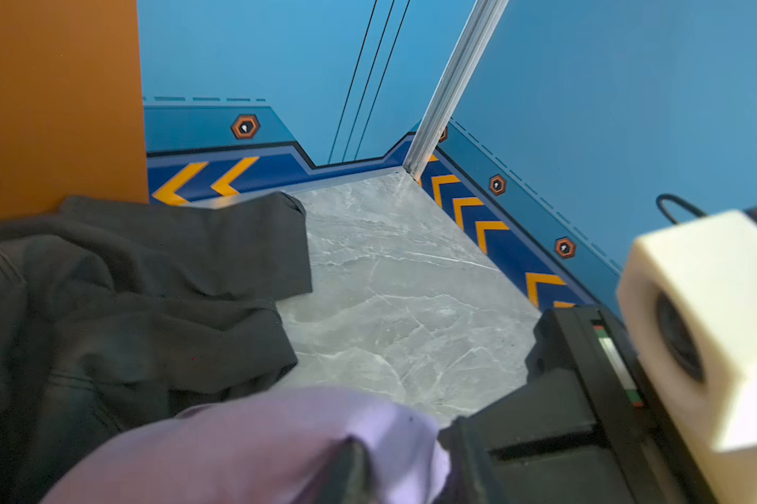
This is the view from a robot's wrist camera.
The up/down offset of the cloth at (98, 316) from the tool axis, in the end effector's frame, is 5 inches down.
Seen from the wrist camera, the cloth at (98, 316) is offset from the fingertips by 12 inches to the left.
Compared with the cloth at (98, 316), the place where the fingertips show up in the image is lower.
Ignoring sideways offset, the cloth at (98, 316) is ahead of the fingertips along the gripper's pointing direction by 9 inches.
